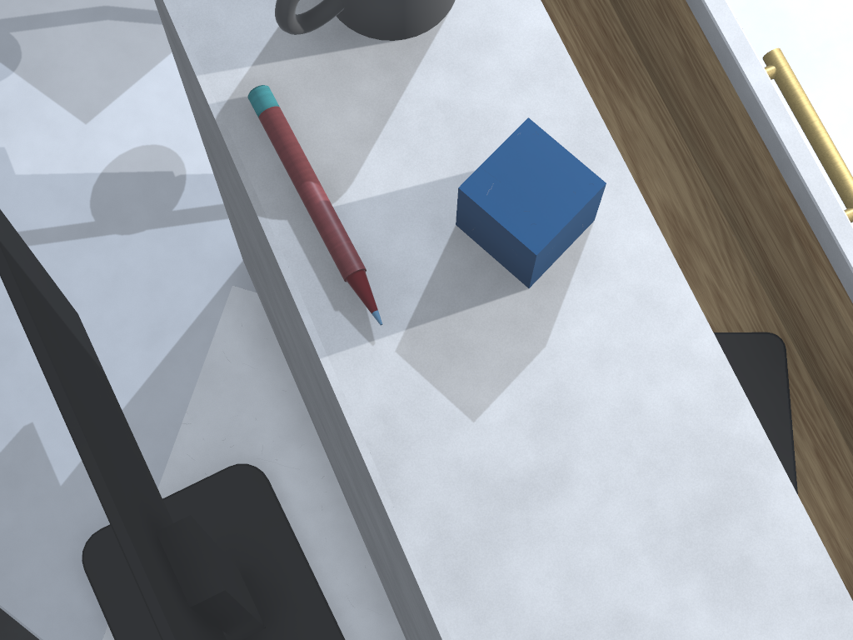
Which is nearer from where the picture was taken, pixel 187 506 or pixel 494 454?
pixel 494 454

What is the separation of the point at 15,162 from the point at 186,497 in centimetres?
35.5

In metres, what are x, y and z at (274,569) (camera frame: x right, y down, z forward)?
(-0.127, 0.208, 1.232)

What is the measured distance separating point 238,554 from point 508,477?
59.0 centimetres

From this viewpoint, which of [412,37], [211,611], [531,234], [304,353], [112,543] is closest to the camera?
[531,234]

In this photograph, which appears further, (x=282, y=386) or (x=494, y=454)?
(x=282, y=386)

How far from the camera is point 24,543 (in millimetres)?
1247

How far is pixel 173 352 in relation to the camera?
1297 millimetres

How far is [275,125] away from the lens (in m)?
0.731

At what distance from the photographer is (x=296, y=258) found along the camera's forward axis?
72.3 cm

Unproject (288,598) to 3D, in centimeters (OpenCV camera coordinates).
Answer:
(-11.5, 23.1, 122.5)

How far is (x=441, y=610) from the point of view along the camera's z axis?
0.674 metres

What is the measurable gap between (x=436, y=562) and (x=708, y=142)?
299 mm

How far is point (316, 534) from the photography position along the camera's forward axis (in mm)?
1251

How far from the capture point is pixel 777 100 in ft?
2.484

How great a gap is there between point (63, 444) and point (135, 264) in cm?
17.2

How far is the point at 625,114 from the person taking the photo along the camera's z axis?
866 millimetres
